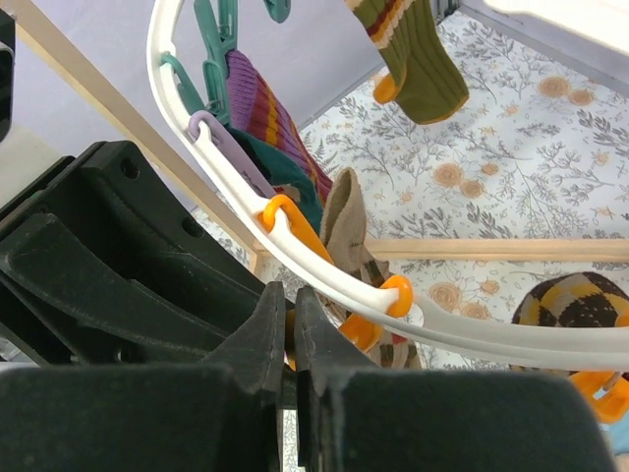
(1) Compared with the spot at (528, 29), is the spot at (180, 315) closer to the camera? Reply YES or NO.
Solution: YES
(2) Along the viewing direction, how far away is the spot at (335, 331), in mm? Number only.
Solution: 98
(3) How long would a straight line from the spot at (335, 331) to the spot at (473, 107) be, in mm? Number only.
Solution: 640
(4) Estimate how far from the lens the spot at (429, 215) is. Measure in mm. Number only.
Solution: 596
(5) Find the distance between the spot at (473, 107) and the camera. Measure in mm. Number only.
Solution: 653
